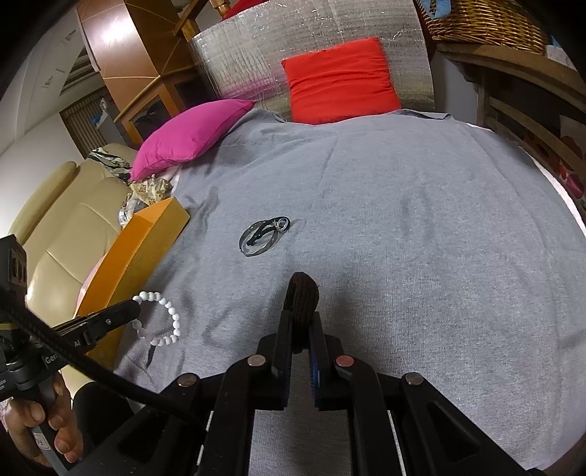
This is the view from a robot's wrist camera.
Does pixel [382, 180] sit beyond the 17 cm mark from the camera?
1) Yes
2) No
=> 1) Yes
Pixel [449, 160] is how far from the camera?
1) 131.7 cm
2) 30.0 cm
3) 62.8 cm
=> 2) 30.0 cm
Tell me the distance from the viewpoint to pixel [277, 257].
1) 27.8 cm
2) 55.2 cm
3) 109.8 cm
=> 1) 27.8 cm
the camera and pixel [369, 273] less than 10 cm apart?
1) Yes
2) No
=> 2) No
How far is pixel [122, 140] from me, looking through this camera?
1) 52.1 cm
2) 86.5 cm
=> 2) 86.5 cm
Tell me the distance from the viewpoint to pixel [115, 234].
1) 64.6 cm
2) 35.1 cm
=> 1) 64.6 cm
